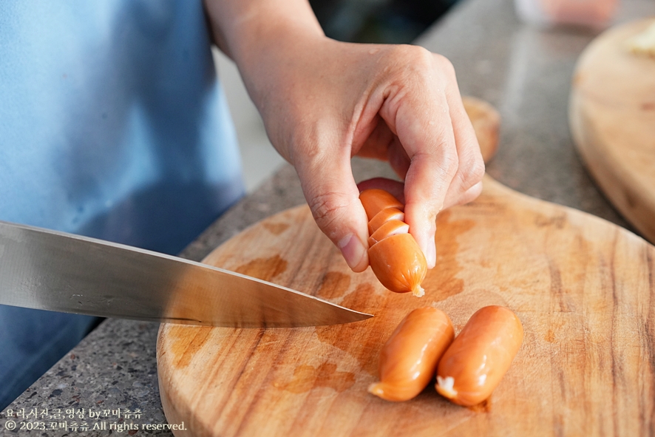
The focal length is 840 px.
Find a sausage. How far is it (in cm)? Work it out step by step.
Position in the image: (392, 244)
Edges: (372, 189), (415, 295)
Size in the image = √((415 − 372)² + (295 − 189)²) = 114 px
Real size ≈ 5.0 cm
Distance = focal length × real size ÷ size in the image = 840 × 5.0 ÷ 114 = 36.8 cm
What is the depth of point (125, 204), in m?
0.464
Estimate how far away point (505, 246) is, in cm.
43.3
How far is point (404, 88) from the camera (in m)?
0.398
